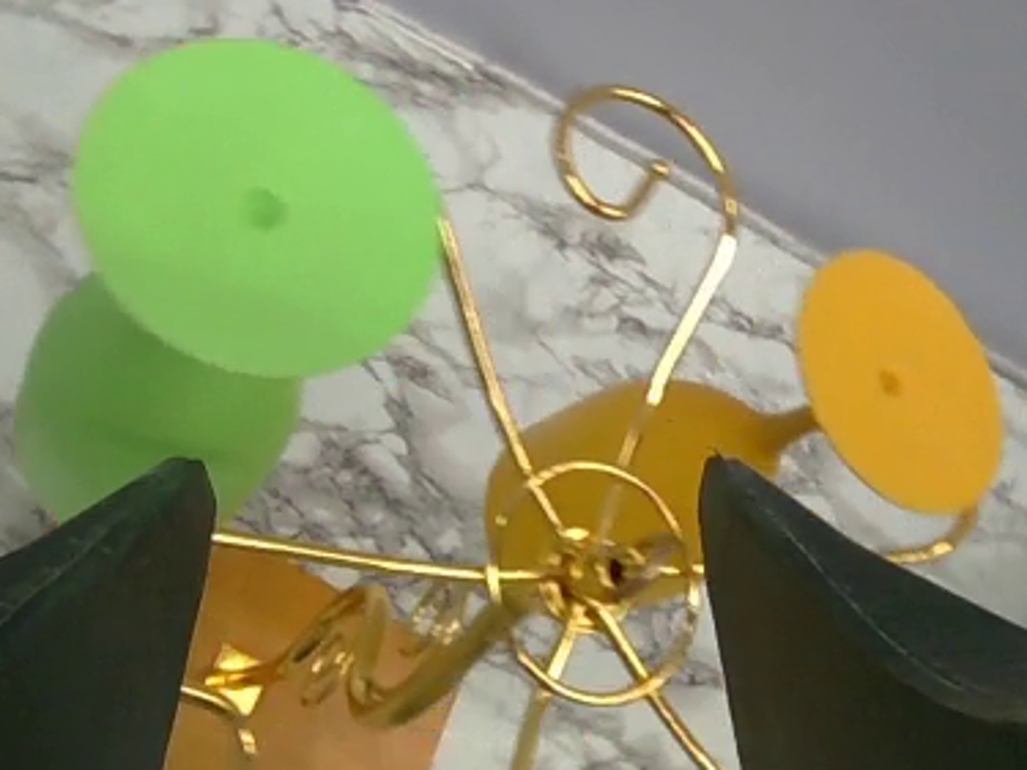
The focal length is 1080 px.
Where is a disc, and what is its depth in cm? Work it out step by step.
Position in the image: (894, 368)
Edge pixels: (825, 267), (973, 501)
Apparent size = √((973 - 825)² + (501 - 267)²) = 277 px
Actual size ≈ 7.3 cm
Distance = focal length × actual size / apparent size = 1080 × 7.3 / 277 = 28.5 cm
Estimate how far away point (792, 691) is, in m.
0.10
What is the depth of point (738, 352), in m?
0.74
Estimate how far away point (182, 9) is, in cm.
61.5
